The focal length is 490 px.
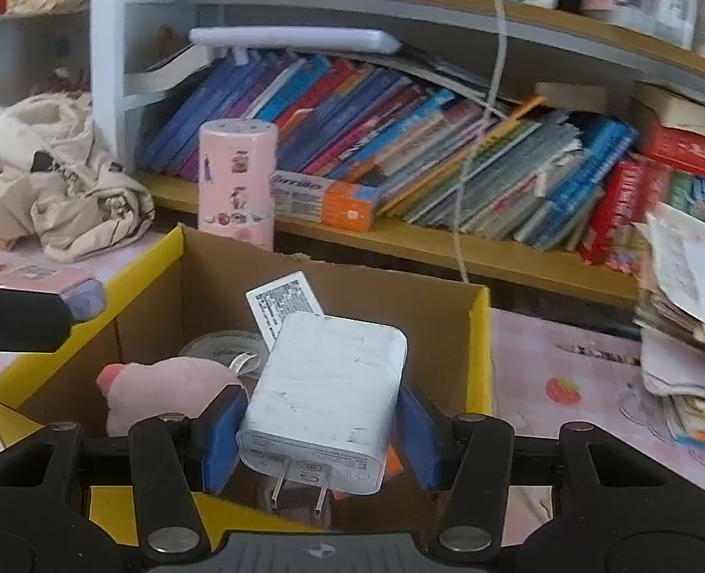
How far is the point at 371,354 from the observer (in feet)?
0.456

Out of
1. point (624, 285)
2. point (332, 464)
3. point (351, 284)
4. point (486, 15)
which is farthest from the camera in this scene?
point (624, 285)

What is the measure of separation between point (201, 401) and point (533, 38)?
52.8 cm

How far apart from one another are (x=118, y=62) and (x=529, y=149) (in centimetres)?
51.0

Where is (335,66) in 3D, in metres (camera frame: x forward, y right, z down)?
(0.554, -0.018, -0.263)

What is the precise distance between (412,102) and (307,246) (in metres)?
0.216

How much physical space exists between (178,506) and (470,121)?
0.559m

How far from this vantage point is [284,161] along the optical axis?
619 mm

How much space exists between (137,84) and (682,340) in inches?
27.10

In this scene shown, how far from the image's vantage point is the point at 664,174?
1.736 ft

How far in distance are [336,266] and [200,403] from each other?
148mm

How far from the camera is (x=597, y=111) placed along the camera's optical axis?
1.817 feet

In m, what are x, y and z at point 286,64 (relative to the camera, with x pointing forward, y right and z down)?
(0.564, -0.078, -0.272)

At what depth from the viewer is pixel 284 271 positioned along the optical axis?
0.358m

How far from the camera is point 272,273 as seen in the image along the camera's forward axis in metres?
0.360

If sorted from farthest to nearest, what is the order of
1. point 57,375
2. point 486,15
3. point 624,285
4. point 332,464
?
1. point 624,285
2. point 486,15
3. point 57,375
4. point 332,464

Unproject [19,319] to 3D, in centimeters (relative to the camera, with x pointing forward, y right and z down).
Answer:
(11.4, -9.1, 0.9)

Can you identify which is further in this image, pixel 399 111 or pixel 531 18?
pixel 399 111

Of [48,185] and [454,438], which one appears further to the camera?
[48,185]

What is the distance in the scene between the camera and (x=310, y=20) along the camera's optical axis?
0.622 metres

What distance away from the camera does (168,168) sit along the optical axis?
2.176ft

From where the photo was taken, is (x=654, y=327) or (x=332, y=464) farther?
(x=654, y=327)

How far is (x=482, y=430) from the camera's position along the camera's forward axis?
3.62 inches
